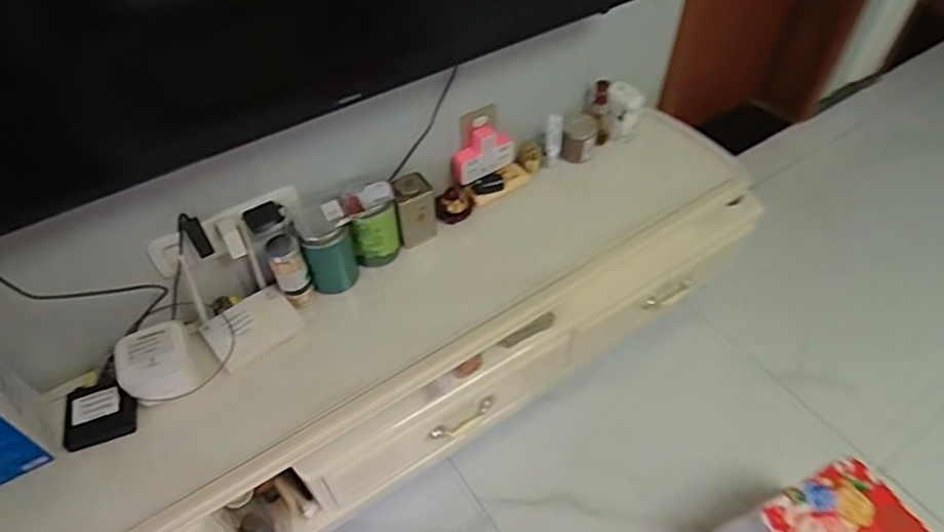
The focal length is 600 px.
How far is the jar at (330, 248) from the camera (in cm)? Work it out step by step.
Endpoints: (314, 202), (342, 292)
Physical span: about 17.5 cm
Apparent span = sqrt((342 - 314)^2 + (292 - 202)^2) = 94 px
Distance from the camera = focal length * physical span / apparent span = 600 * 17.5 / 94 = 111.7 cm
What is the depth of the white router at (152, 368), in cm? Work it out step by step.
Endpoints: (116, 377), (192, 352)
Physical span: about 13.1 cm
Apparent span = sqrt((192 - 116)^2 + (377 - 352)^2) = 80 px
Distance from the camera = focal length * physical span / apparent span = 600 * 13.1 / 80 = 98.2 cm
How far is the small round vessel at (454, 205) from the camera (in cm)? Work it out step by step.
Endpoints: (435, 205), (474, 205)
Physical span: about 8.3 cm
Apparent span = 474 - 435 = 39 px
Distance from the camera = focal length * physical span / apparent span = 600 * 8.3 / 39 = 127.7 cm
